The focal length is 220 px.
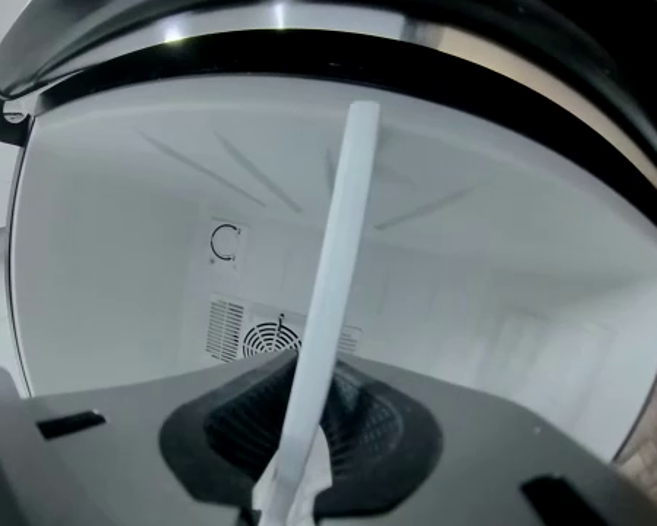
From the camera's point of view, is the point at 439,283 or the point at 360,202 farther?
the point at 439,283

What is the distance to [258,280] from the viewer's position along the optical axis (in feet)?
0.809

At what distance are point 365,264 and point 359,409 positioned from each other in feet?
0.577

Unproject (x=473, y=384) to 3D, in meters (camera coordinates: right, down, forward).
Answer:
(0.179, 0.150, 0.233)

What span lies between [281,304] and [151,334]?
167 mm

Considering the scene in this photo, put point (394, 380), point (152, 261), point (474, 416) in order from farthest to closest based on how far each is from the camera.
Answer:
point (152, 261) → point (394, 380) → point (474, 416)

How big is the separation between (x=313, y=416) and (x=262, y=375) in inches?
0.93

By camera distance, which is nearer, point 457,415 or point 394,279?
point 457,415

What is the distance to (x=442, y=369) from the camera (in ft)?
0.810

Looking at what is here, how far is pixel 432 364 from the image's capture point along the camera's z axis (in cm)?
24.8

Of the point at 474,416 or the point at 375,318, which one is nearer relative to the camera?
the point at 474,416

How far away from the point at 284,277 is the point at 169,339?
182mm

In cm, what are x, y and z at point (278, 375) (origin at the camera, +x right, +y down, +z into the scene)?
(-1.9, 4.6, 8.2)

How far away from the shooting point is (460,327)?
0.798 feet

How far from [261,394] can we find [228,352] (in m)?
0.217

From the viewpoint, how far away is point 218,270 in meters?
0.248

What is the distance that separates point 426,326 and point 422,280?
54 mm

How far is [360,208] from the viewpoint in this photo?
0.071 m

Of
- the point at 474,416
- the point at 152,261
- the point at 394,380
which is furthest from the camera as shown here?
the point at 152,261

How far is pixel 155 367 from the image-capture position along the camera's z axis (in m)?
0.226

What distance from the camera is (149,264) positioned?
200 millimetres

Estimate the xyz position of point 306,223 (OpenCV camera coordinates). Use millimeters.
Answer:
(-23, -42, 231)

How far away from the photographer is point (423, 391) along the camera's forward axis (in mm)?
69
